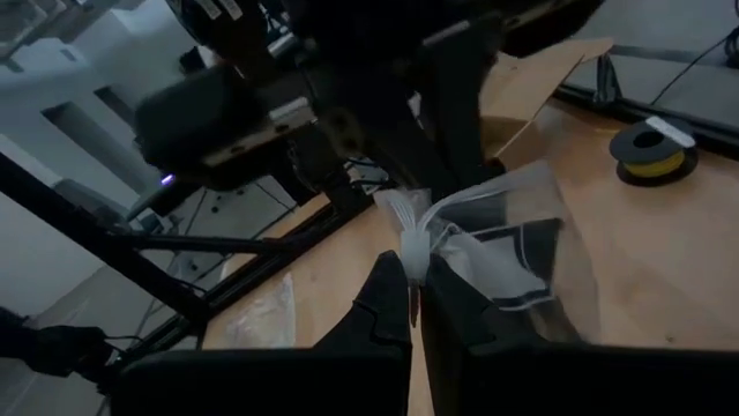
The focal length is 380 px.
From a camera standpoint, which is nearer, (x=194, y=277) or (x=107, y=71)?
(x=194, y=277)

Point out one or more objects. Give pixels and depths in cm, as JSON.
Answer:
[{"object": "yellow roll", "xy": [652, 148], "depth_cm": 35.6}]

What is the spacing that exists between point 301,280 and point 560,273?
1.735 feet

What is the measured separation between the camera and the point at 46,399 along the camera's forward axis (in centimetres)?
290.3

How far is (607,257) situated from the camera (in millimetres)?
341

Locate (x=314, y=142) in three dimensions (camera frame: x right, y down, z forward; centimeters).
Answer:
(-8.9, -10.2, 57.9)

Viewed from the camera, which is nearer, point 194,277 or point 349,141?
point 349,141

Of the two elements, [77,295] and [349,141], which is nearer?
[349,141]

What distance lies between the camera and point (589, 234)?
369 mm

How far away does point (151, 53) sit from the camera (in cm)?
448.4

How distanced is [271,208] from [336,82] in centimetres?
308.1

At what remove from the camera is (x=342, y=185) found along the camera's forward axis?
2.132 ft

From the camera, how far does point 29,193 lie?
1.801 feet

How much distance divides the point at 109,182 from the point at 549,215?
5218 mm

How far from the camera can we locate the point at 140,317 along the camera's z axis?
296.6 cm

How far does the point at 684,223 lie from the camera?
32.2 centimetres

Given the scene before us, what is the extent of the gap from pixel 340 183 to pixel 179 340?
443 millimetres

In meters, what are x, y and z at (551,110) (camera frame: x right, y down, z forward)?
(0.266, -0.146, 0.553)
